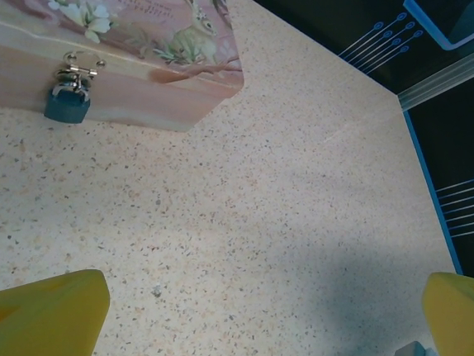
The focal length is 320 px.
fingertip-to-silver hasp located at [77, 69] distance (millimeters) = 180
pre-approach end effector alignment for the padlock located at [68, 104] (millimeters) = 133 left, 15 up
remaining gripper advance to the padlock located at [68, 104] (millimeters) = 141
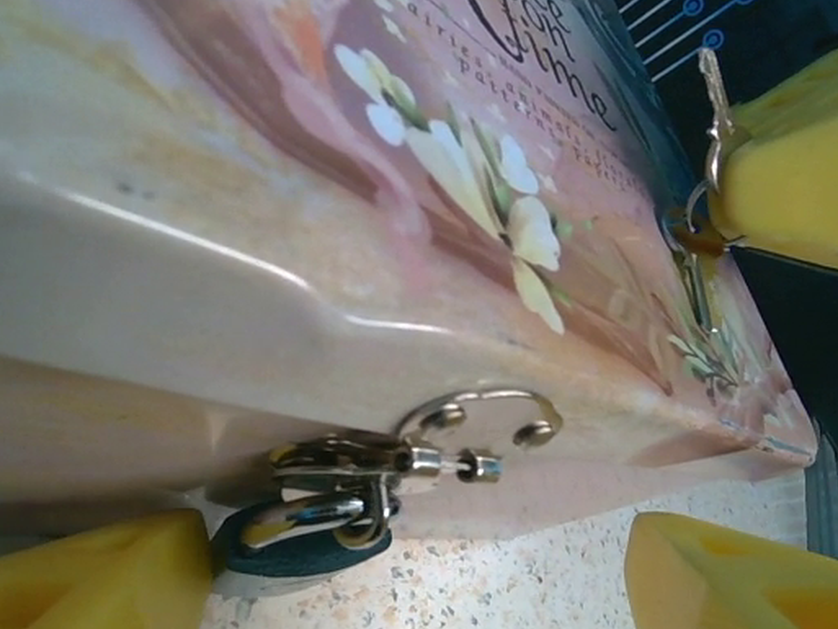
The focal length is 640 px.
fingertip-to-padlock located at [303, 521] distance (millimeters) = 19
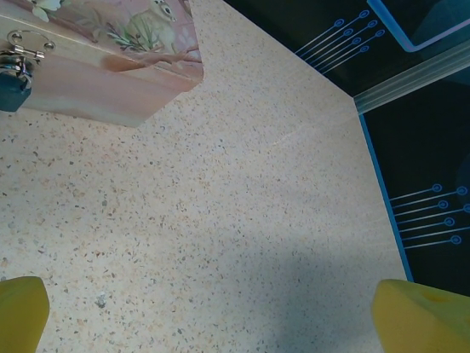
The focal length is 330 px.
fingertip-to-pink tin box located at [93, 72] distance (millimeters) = 168
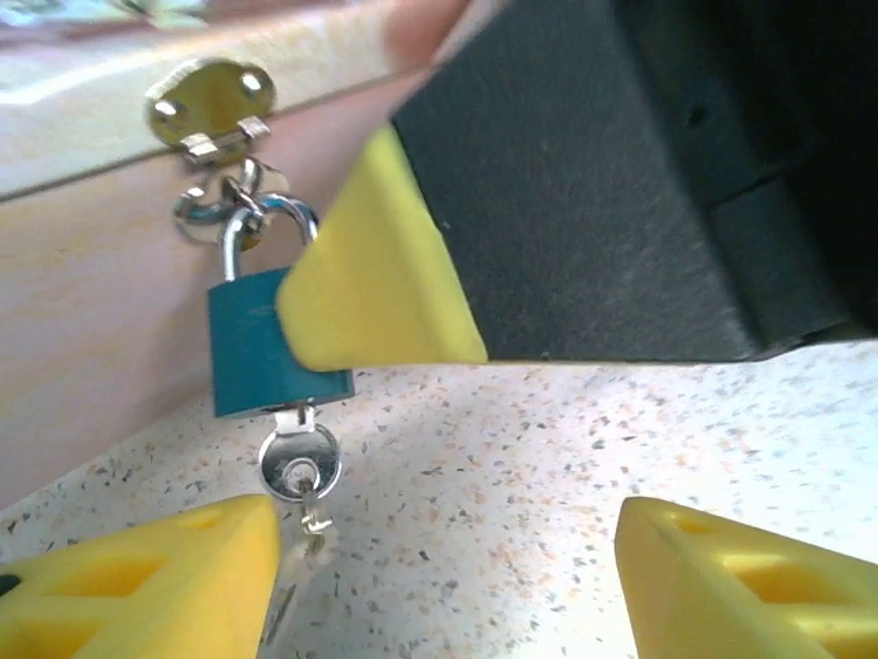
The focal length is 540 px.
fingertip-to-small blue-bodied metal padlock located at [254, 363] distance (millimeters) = 43
